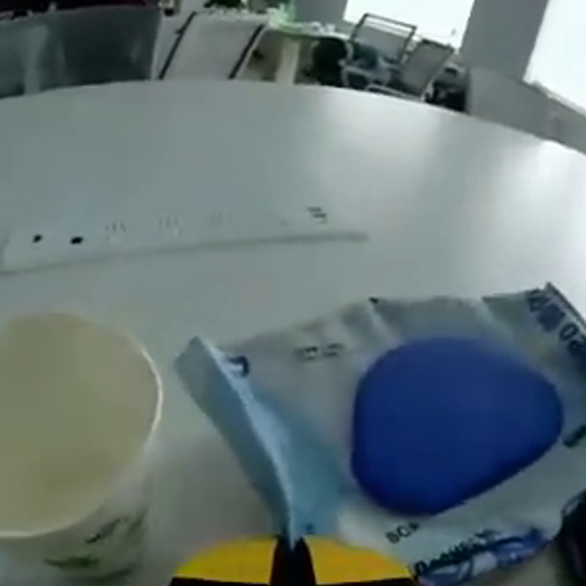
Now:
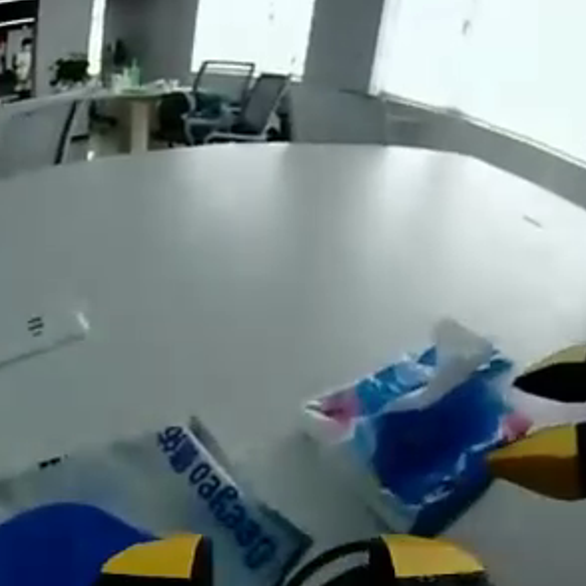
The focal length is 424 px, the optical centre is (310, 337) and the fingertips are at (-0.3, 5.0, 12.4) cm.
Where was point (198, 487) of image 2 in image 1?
[568, 343]
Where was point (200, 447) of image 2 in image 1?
[565, 310]
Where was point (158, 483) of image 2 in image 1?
[531, 336]
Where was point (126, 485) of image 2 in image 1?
[501, 337]
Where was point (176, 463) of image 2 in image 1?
[544, 322]
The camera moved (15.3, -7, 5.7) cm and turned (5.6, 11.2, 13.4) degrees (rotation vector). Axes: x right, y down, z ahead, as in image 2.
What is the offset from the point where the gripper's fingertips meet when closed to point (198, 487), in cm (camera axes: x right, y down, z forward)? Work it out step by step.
Match in image 1: (568, 343)
Lens distortion: too large to triangulate
Estimated depth ≈ 19.2 cm
Right of the camera ≈ -5.5 cm
Down from the camera ≈ 7.3 cm
Offset = (right, down, depth) - fingertips = (-5.5, 7.3, 19.2) - (-0.3, 5.0, 12.4) = (-5.2, 2.3, 6.8) cm
Between the fingers? no
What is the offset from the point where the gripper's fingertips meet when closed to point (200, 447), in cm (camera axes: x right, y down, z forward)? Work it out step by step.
Match in image 1: (565, 310)
Lens distortion: too large to triangulate
Estimated depth ≈ 20.8 cm
Right of the camera ≈ -5.7 cm
Down from the camera ≈ 5.6 cm
Offset = (right, down, depth) - fingertips = (-5.7, 5.6, 20.8) - (-0.3, 5.0, 12.4) = (-5.4, 0.6, 8.4) cm
Between the fingers? no
